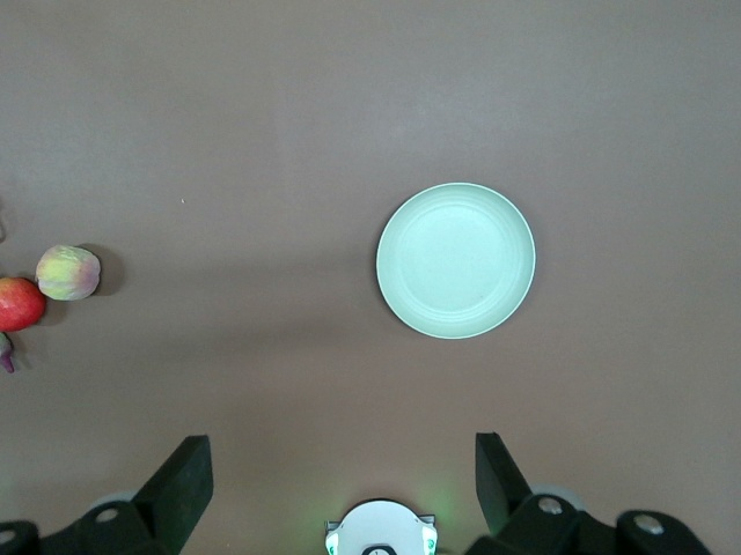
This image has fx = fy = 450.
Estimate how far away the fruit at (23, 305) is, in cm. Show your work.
Real size ≈ 7.0 cm
Opposite edges: (23, 279), (23, 327)
Size in pixels = 327 − 279 = 48 px
Distance = focal length × real size / size in pixels = 450 × 7.0 / 48 = 65.6 cm
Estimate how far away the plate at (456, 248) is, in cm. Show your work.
Real size ≈ 22.4 cm
Opposite edges: (376, 260), (534, 260)
Size in pixels = 534 − 376 = 158 px
Distance = focal length × real size / size in pixels = 450 × 22.4 / 158 = 63.8 cm
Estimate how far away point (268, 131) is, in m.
0.616
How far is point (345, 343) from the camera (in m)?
0.683
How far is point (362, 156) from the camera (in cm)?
62.3
